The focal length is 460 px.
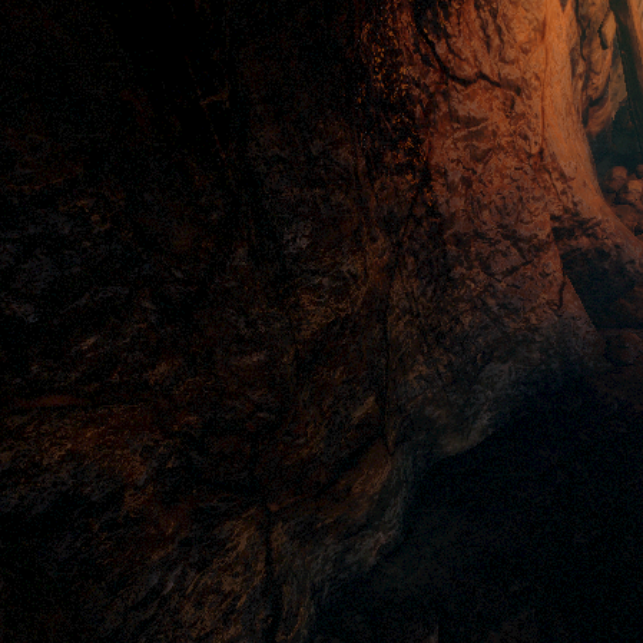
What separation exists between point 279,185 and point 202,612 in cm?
259

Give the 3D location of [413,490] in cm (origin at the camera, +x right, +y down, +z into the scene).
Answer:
(89, 165, 448)

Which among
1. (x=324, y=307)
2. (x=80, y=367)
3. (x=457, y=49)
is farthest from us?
(x=457, y=49)

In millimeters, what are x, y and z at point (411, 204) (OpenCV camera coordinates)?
(728, -956, 3847)

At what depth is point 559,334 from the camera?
199 inches

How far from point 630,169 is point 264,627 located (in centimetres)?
794

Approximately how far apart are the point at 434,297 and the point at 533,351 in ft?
5.03

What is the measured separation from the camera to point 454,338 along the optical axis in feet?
15.0

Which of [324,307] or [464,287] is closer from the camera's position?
[324,307]

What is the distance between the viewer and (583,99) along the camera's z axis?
6959mm

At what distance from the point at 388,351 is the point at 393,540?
5.84ft

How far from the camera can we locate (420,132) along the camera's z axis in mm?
3784

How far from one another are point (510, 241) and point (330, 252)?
2.73 meters

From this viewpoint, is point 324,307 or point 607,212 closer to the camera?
point 324,307

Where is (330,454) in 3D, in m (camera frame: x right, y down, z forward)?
(0.05, 0.92, 3.13)

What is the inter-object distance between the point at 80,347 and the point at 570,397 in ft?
15.3

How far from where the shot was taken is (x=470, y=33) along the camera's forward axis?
4141mm

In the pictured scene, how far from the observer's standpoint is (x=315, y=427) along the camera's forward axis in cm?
291

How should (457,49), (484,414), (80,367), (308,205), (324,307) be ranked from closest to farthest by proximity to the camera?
(80,367), (308,205), (324,307), (457,49), (484,414)

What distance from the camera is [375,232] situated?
3485 millimetres

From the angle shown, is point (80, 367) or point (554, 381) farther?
point (554, 381)

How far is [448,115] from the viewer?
3.96 meters

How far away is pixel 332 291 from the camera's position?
114 inches
